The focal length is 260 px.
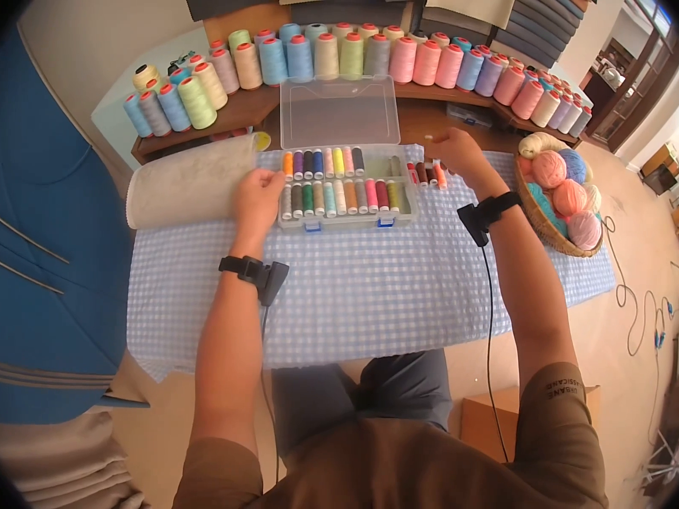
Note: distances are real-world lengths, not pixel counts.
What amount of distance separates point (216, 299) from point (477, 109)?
0.818m

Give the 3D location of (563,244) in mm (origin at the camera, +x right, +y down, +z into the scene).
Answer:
(443, -20, 376)

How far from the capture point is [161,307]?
397 millimetres

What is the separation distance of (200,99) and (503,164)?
2.212 ft

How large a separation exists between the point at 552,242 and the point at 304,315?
0.499 metres

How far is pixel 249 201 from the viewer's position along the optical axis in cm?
37.0

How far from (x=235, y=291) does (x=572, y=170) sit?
27.41 inches

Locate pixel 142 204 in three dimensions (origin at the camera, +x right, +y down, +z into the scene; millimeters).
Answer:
(-380, -96, 392)

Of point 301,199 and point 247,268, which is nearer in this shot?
point 247,268

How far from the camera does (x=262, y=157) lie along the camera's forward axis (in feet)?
1.651

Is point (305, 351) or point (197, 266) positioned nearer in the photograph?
point (305, 351)

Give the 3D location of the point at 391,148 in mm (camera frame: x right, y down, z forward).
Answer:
(108, -220, 507)

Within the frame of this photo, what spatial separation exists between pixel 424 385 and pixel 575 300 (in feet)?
1.389

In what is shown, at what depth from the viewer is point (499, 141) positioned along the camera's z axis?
581 mm

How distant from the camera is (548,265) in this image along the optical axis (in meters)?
0.259

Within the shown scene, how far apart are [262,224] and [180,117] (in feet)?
0.968

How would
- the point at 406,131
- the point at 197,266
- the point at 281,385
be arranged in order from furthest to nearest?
the point at 281,385
the point at 406,131
the point at 197,266

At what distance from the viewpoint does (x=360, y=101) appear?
0.465 metres

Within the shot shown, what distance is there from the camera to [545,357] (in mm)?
227

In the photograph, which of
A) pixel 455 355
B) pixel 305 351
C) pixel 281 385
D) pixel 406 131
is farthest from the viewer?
pixel 455 355

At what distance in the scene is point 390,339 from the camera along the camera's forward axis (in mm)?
390

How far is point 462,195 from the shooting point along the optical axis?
0.479 m

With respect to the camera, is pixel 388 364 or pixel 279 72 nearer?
pixel 279 72
